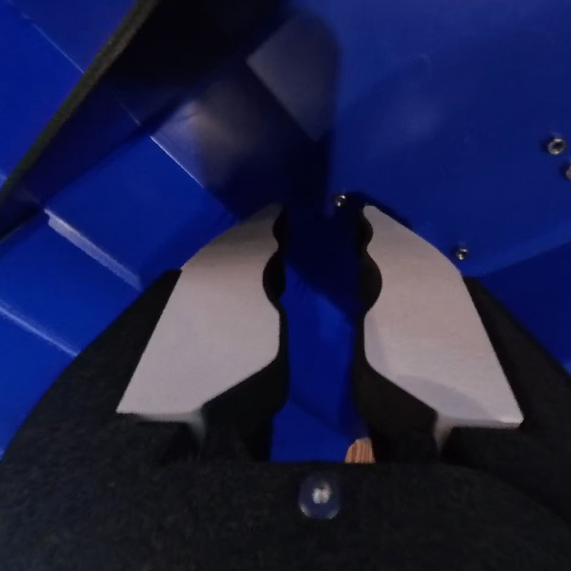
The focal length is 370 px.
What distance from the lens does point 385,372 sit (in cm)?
7.1

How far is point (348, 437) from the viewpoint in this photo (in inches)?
6.62

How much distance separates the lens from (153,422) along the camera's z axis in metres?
0.07

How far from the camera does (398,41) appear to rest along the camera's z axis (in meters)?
0.10

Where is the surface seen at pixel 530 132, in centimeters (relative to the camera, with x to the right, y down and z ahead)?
(7.8, -4.9, 10.5)

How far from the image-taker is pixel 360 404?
79 mm

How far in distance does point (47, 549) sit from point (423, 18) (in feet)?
0.43

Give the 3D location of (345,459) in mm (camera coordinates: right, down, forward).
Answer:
(27, 72, 167)

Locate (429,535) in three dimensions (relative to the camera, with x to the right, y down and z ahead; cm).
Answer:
(1.8, 3.0, 4.9)

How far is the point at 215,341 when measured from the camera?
7.9cm

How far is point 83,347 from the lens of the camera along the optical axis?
111mm

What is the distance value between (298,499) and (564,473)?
0.132ft

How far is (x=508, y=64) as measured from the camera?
9.4 centimetres

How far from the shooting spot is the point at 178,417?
67mm
